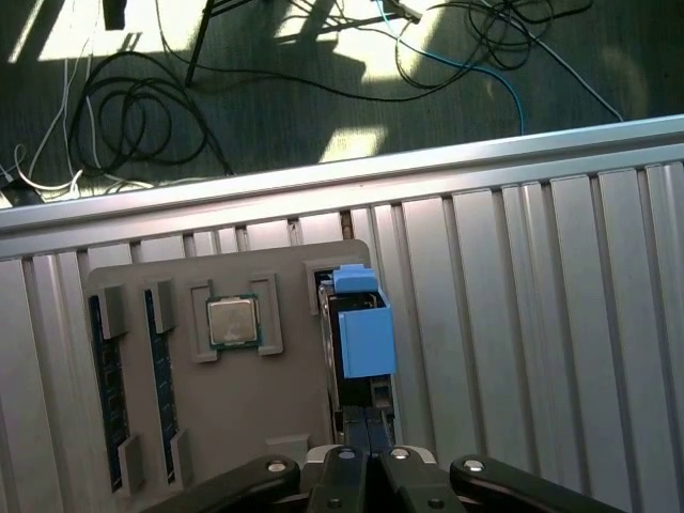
[request] What is the depth value of the disk at (x=368, y=339) in millimeters?
[reply] Maybe 164 mm.
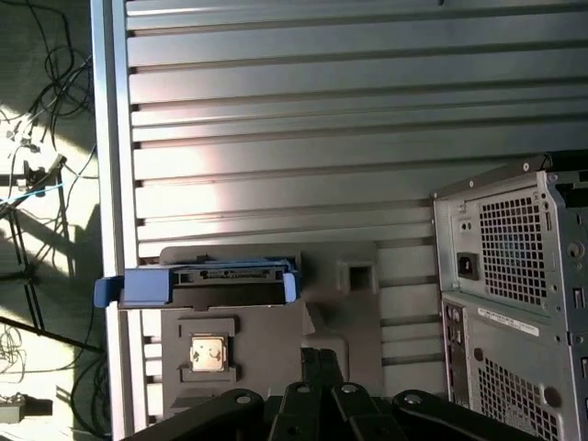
[request] What is the depth value of the disk at (x=209, y=276) in millimeters?
[reply] Maybe 216 mm.
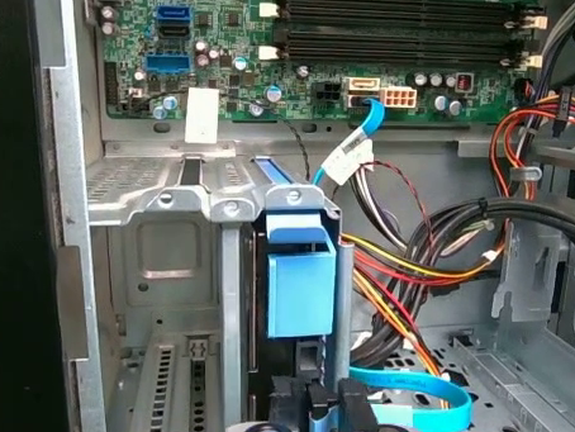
[request] What is the depth value of the disk at (x=299, y=290) in millimeters?
[reply] Maybe 153 mm.
